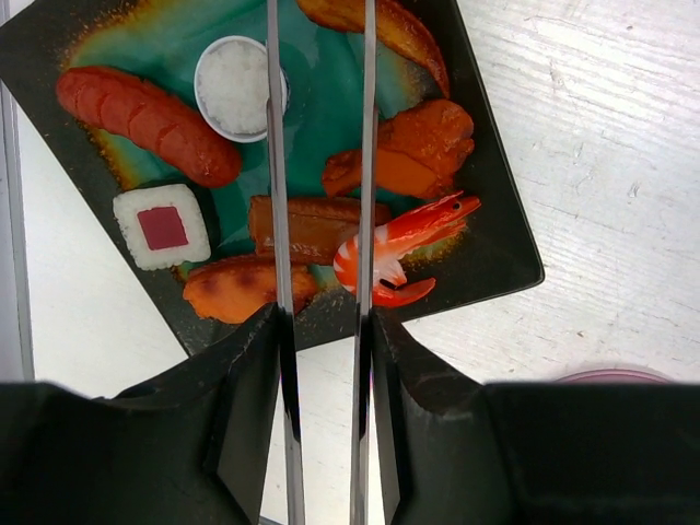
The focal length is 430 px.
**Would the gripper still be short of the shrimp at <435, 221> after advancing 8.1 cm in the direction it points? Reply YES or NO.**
NO

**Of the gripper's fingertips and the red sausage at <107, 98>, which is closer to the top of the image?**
the red sausage at <107, 98>

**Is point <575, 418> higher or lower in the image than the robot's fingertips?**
lower

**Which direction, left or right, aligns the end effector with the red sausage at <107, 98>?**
left

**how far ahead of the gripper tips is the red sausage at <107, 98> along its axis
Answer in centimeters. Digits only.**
9.5

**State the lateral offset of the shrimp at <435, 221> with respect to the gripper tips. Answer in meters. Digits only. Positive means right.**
+0.046

